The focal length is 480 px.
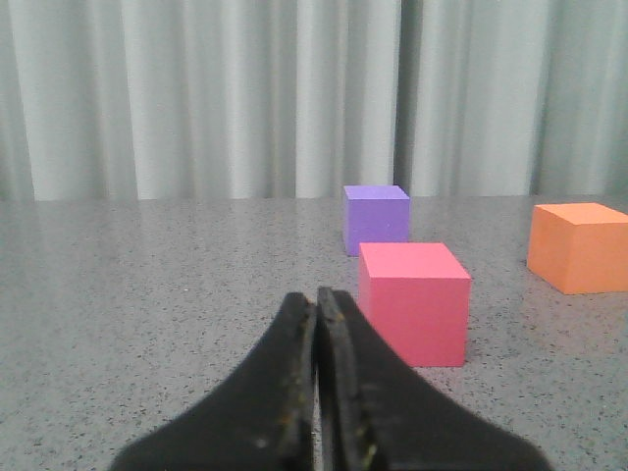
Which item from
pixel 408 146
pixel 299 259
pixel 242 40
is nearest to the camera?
pixel 299 259

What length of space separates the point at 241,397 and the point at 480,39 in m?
0.73

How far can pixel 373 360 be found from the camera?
3.26 inches

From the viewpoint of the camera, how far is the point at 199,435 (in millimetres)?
60

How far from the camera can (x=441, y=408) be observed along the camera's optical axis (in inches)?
2.72

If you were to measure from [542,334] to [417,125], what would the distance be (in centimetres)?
42.6

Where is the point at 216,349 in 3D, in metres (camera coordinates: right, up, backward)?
(-0.065, -0.090, -0.319)

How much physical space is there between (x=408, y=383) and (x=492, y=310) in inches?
12.92

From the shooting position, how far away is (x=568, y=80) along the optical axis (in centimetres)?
71.7

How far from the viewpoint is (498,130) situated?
724mm

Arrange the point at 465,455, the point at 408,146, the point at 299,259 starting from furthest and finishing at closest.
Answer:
the point at 408,146
the point at 299,259
the point at 465,455

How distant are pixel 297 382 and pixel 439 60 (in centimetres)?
67.8

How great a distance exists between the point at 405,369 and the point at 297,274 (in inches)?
14.27

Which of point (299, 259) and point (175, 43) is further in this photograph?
point (175, 43)

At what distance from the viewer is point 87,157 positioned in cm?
71.0

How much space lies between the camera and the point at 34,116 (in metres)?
0.66

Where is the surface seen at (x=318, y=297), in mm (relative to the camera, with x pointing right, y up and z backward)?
(1, -21, -119)

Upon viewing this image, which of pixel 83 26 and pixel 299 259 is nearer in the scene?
pixel 299 259

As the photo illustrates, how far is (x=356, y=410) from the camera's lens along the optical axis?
70 mm

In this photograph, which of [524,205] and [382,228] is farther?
[524,205]

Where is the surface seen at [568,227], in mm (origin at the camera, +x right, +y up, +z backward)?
(208, -11, -398)

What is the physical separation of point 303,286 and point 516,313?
0.17 m

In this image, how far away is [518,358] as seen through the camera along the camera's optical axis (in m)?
0.31
